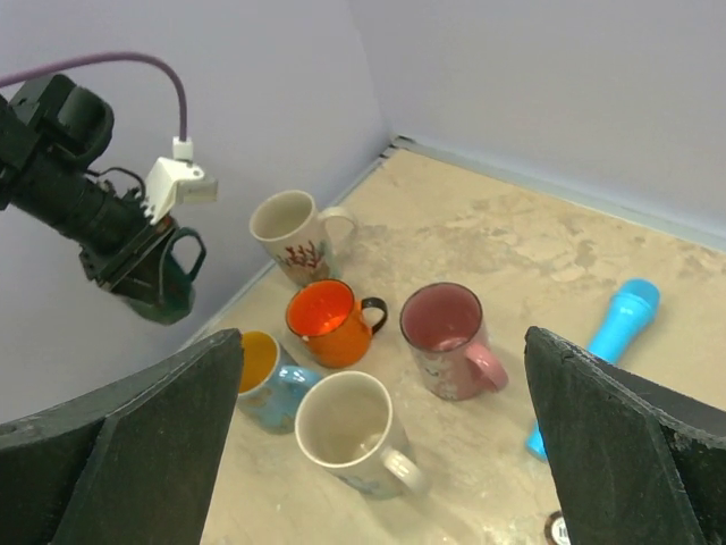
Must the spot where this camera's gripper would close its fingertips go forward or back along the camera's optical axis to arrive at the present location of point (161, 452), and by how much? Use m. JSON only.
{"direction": "back", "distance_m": 0.050}

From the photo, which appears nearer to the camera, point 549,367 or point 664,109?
point 549,367

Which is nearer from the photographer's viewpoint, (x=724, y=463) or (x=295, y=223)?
(x=724, y=463)

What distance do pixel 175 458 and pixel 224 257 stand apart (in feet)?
2.39

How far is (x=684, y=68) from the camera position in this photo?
1.636ft

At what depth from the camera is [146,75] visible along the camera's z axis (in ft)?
2.05

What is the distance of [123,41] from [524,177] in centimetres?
57.4

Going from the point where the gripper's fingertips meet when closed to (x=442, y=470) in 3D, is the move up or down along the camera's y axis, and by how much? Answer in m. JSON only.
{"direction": "down", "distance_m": 0.185}

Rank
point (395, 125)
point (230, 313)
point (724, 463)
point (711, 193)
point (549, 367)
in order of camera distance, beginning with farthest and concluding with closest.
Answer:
point (395, 125) → point (230, 313) → point (711, 193) → point (549, 367) → point (724, 463)

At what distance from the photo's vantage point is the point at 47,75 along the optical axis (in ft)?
1.36

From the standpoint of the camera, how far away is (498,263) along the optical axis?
2.207ft

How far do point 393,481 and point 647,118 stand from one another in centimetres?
50.2

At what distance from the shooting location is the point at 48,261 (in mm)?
626

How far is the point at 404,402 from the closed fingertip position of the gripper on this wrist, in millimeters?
461

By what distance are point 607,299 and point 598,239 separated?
9.9cm

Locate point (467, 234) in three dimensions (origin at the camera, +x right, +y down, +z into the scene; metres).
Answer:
(0.156, -0.056, 0.725)

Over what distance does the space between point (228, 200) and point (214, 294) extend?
158 mm

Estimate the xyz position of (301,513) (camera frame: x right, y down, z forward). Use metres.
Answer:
(-0.068, 0.267, 0.544)

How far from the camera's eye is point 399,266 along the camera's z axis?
72.6 cm

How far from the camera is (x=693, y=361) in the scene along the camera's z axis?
1.678 ft

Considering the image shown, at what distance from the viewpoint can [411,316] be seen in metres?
0.52

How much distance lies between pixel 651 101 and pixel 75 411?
63.7cm

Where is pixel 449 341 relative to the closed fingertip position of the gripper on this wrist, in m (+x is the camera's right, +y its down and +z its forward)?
(0.089, 0.046, 0.378)

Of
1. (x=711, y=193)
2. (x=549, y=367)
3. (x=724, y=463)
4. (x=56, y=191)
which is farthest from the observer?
(x=711, y=193)

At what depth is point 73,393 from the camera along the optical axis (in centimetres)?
71.2

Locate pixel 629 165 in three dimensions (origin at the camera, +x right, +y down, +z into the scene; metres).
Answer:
(0.350, -0.141, 0.630)

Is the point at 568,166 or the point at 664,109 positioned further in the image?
the point at 568,166
